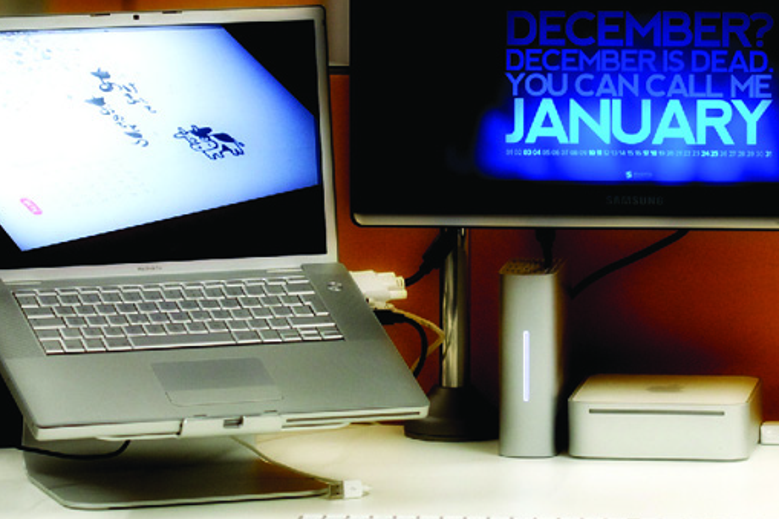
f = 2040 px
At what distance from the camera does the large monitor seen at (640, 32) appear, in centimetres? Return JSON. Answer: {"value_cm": 190.0}
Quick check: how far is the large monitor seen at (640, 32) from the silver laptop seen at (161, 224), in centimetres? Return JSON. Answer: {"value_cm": 48.3}
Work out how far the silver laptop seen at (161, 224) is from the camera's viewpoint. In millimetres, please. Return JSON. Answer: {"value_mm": 1912}
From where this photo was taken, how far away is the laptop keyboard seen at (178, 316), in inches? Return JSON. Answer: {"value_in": 72.4}
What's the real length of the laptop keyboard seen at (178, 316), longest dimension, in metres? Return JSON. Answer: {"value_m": 0.268}
